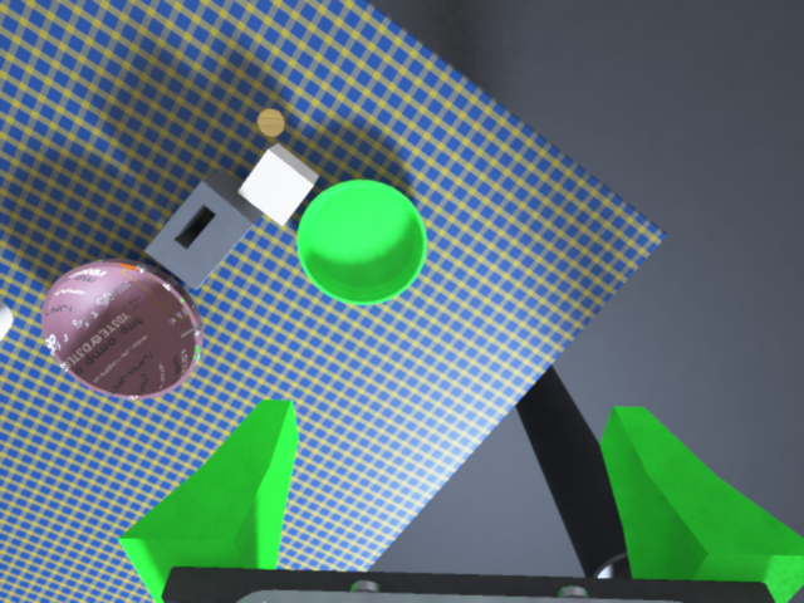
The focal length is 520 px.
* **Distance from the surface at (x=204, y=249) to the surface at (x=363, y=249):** 12.1 centimeters
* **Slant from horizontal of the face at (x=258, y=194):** 0°
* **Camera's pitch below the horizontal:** 67°
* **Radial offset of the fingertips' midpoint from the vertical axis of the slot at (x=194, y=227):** 14.7 centimeters
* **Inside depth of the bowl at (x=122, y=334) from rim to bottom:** 4.1 centimeters
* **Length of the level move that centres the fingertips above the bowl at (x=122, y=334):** 23.9 centimeters
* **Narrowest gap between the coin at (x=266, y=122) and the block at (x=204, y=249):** 4.1 centimeters
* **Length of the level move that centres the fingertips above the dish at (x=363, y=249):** 4.9 centimeters
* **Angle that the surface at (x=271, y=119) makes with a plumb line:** 90°
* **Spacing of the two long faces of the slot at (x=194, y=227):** 1.1 centimeters
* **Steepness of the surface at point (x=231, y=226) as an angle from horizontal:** 0°
